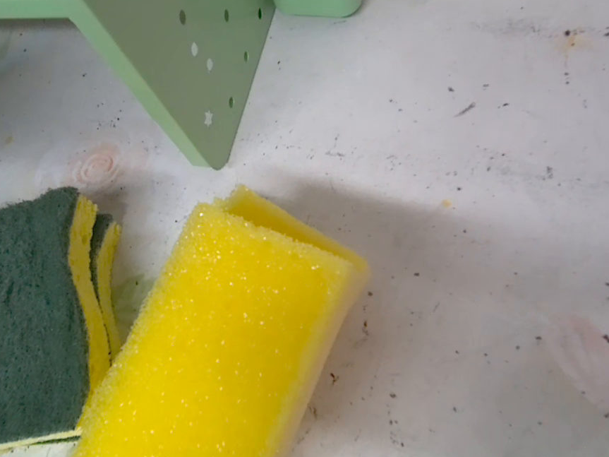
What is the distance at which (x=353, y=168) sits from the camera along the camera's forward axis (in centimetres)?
25.7

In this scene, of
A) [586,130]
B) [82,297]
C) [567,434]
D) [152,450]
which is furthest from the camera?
[586,130]

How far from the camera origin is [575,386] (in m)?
0.200

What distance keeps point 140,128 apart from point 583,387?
10.60 inches

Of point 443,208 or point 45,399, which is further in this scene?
point 443,208

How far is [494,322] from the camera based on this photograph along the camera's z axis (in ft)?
0.707

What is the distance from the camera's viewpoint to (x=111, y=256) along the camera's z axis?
10.50 inches

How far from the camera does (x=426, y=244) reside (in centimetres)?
23.4

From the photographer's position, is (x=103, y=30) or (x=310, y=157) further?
(x=310, y=157)

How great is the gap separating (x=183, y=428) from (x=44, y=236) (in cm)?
12.4

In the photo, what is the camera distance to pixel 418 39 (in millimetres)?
278

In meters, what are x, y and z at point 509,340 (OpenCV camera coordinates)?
(0.087, 0.045, 0.212)

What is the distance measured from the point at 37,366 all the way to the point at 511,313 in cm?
21.0

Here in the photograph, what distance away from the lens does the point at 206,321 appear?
172 millimetres

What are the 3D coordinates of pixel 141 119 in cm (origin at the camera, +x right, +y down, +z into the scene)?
(-10.8, -6.6, 30.4)

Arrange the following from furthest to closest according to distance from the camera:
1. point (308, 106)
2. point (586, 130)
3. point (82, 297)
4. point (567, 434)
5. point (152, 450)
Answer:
point (308, 106) > point (586, 130) > point (82, 297) > point (567, 434) > point (152, 450)

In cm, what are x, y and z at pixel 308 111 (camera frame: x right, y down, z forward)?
(0.1, -6.3, 27.7)

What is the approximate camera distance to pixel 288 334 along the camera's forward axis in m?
0.164

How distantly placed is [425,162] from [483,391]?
106 mm

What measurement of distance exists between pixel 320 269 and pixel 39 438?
0.472ft

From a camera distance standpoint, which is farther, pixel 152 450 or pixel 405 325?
pixel 405 325

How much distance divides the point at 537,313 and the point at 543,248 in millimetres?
28

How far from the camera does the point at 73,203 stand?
0.232 m
